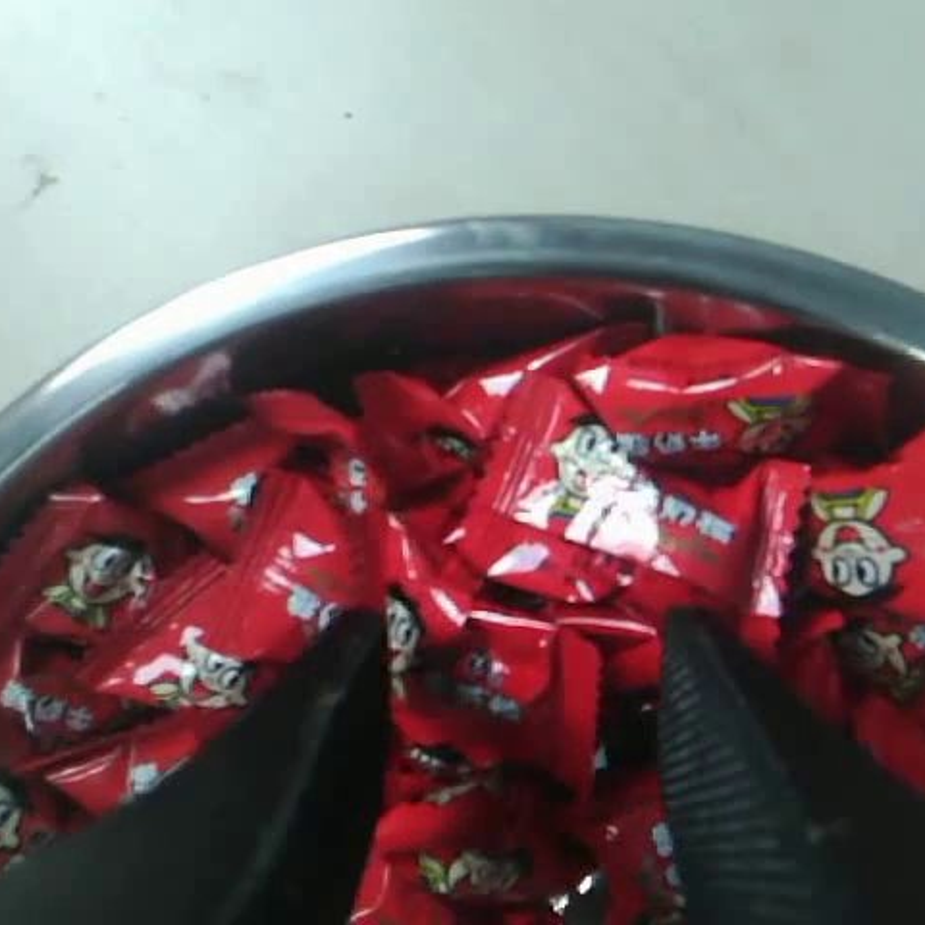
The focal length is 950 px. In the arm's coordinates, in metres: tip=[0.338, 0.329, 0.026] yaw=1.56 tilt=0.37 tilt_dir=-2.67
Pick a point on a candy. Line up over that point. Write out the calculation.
Candy: pixel (900, 530)
Where the gripper would land: (531, 665)
Offset right in the image ≈ 0.047 m
Offset up in the image ≈ 0.019 m
Image right, in the arm's axes = (cos(yaw), sin(yaw)) = (cos(1.56), sin(1.56)) = (0.011, 1.000)
Image up, in the arm's axes = (-sin(yaw), cos(yaw)) = (-1.000, 0.011)
Move = offset right × image right + offset up × image up = 0.047 × (0.011, 1.000) + 0.019 × (-1.000, 0.011) = (-0.018, 0.047) m
New position = tip + move = (0.338, 0.329) + (-0.018, 0.047) = (0.320, 0.376) m
Distance to move = √((-0.018)² + 0.047²) = 0.050 m
Lined up before the move (within 0.02 m)? 0.050 ≥ 0.02, so no
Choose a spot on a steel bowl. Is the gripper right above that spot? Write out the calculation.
Steel bowl: pixel (326, 313)
Where the gripper would land: (531, 665)
Offset right in the image ≈ -0.031 m
Offset up in the image ≈ 0.046 m
Image right, in the arm's axes = (cos(yaw), sin(yaw)) = (cos(1.56), sin(1.56)) = (0.011, 1.000)
Image up, in the arm's axes = (-sin(yaw), cos(yaw)) = (-1.000, 0.011)
Move = offset right × image right + offset up × image up = -0.031 × (0.011, 1.000) + 0.046 × (-1.000, 0.011) = (-0.046, -0.030) m
New position = tip + move = (0.338, 0.329) + (-0.046, -0.030) = (0.292, 0.299) m
Distance to move = √((-0.046)² + (-0.030)²) = 0.055 m
Lined up (within 0.02 m)? 0.055 ≥ 0.02, so no
